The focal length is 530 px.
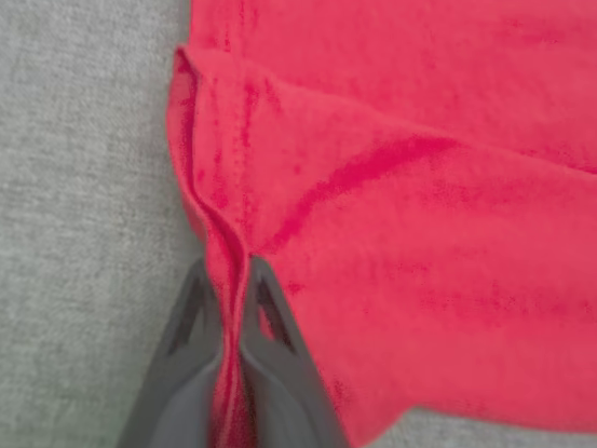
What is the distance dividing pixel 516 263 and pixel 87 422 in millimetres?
103

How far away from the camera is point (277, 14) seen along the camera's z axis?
0.142 m

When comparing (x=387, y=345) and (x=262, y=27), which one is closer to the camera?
(x=387, y=345)

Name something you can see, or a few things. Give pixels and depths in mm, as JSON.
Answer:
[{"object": "red cloth", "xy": [527, 188], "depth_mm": 143}]

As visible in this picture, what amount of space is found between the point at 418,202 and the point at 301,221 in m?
0.031

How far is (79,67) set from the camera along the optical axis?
0.117 metres

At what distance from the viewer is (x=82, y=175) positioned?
0.353ft

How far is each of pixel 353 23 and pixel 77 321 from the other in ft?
0.353

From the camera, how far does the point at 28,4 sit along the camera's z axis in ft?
0.389

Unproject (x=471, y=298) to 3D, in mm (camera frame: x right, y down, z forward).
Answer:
(40, 18, 127)

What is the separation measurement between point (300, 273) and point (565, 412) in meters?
0.070

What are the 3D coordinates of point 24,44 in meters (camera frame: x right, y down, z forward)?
(-0.062, -0.041, 0.114)

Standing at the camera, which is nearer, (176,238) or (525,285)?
(176,238)

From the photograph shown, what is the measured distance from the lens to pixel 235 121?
11.9 cm

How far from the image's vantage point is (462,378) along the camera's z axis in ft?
0.394

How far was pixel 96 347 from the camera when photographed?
0.319 ft

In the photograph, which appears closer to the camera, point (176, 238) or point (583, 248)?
point (176, 238)

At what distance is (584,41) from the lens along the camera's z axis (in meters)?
0.176
